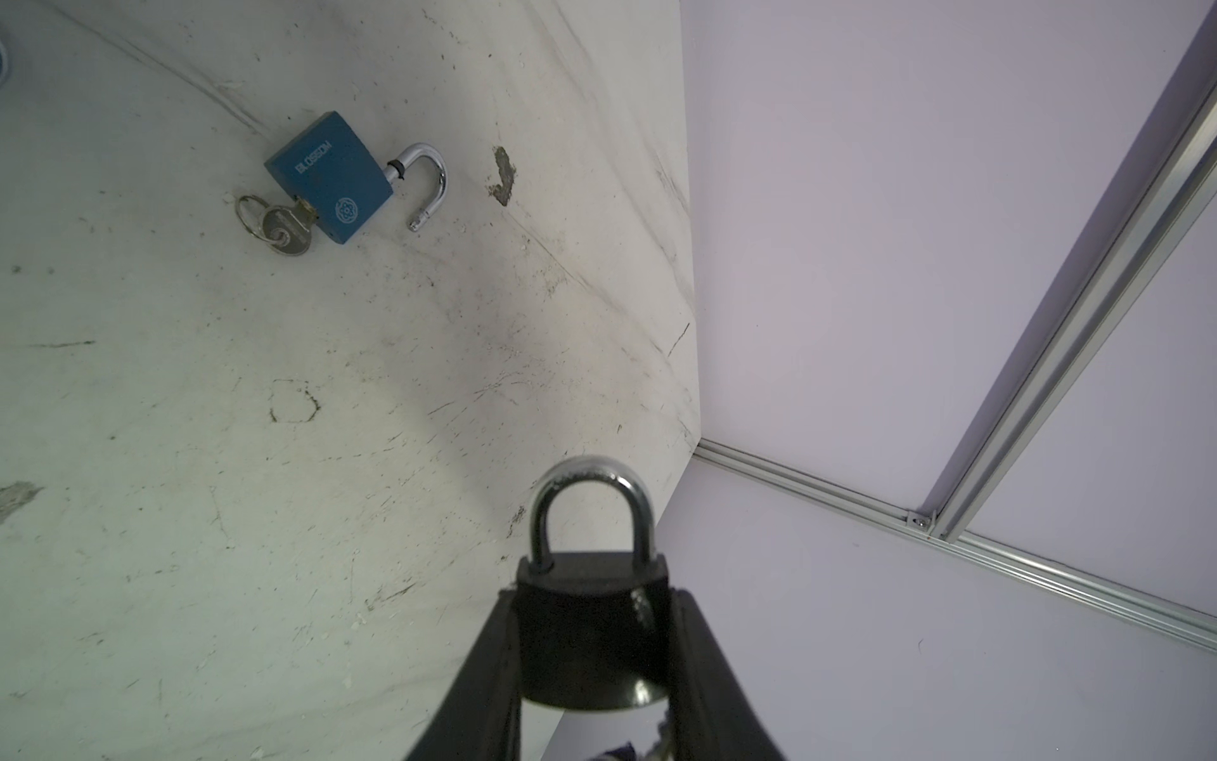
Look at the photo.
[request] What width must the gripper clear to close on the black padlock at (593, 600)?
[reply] It's about 3.0 cm across.
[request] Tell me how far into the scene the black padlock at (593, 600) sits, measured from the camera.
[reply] I'd estimate 8.3 cm.
